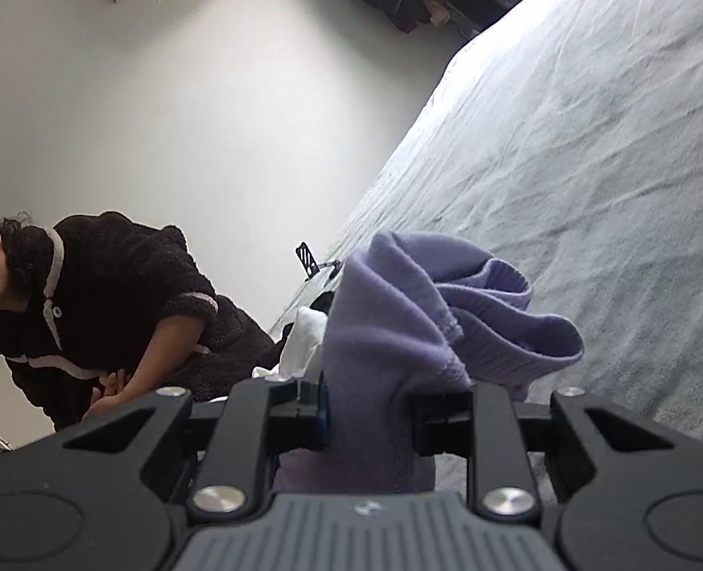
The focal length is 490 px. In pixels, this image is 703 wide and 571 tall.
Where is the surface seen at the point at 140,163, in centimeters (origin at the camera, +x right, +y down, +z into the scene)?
(-90.0, -50.0, 192.6)

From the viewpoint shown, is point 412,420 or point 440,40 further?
point 440,40

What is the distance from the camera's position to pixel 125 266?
0.80m

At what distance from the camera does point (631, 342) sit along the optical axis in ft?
0.64

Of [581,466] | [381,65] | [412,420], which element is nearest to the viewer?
[581,466]

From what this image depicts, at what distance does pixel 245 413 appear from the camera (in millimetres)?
86

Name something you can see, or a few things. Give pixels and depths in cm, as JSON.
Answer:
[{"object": "lilac garment", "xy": [414, 316], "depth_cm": 11.0}, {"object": "person", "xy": [116, 302], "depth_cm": 80.9}]

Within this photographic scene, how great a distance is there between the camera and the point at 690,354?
158 millimetres

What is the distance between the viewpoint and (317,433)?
9.9 cm

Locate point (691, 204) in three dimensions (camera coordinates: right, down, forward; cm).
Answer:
(17.3, -3.7, 20.7)

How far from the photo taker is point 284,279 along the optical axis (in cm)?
206.4

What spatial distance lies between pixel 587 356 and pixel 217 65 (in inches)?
90.30

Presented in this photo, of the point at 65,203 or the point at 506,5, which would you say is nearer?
the point at 65,203

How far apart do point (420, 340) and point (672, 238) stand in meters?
0.18

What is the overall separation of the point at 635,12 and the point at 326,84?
2.02 m

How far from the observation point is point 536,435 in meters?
0.09

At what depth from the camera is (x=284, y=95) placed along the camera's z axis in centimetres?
219.5

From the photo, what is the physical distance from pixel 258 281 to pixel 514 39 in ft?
4.54
